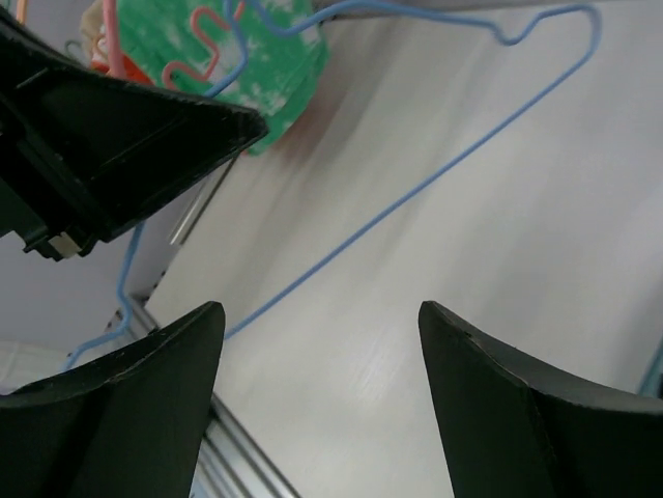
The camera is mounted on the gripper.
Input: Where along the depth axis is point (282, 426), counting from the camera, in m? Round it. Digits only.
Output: 0.51
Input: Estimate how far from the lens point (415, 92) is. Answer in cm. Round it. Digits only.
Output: 62
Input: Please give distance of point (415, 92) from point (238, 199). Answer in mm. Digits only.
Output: 371
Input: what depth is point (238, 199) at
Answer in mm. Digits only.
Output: 772
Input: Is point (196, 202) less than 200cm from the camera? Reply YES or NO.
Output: YES.
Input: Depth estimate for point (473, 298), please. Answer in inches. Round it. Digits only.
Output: 17
